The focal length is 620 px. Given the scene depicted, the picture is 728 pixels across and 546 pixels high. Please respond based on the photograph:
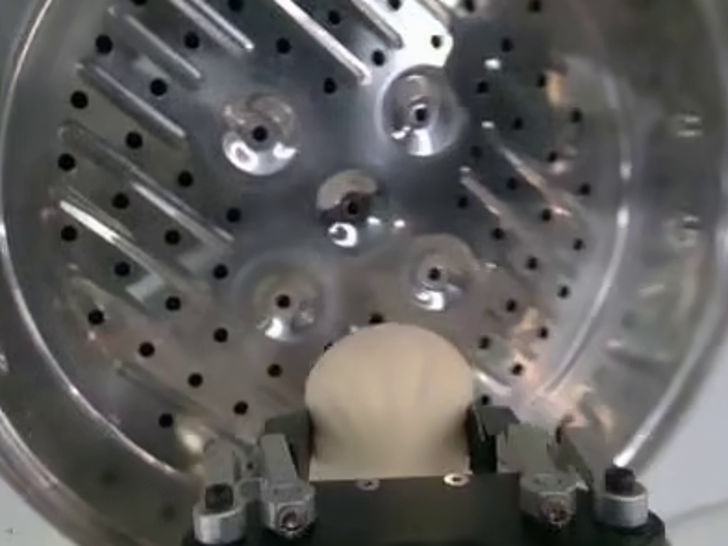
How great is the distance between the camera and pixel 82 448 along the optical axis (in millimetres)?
223

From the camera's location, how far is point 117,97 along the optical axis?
0.237 metres

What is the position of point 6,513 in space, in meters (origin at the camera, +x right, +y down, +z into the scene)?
(-0.236, 0.159, 0.399)

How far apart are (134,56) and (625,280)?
0.785 feet

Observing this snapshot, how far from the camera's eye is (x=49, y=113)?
0.753 feet

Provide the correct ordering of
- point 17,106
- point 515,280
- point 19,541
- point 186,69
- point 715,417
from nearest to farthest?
point 17,106, point 186,69, point 515,280, point 19,541, point 715,417

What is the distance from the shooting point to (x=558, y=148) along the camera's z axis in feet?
0.956

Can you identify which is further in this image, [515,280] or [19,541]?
[19,541]

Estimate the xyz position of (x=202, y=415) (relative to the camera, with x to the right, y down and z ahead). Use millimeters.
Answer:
(-71, 63, 268)

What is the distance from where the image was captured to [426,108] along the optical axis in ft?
0.892

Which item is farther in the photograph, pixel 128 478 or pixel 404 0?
pixel 404 0

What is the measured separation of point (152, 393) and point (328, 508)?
13.5 centimetres

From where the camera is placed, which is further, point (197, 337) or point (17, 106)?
point (197, 337)

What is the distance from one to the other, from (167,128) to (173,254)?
0.051 meters

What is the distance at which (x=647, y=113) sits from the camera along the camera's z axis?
279 mm

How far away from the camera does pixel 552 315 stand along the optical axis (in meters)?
0.302

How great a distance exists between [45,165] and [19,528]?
293 millimetres

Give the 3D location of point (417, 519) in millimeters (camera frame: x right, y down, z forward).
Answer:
(13, 59, 146)

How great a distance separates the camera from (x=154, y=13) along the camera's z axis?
0.236 metres

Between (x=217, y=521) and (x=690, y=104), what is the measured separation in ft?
0.791

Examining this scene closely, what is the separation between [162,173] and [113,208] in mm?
24

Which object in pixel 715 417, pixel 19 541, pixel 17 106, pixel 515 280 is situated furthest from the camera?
pixel 715 417

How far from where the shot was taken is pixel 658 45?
256 mm
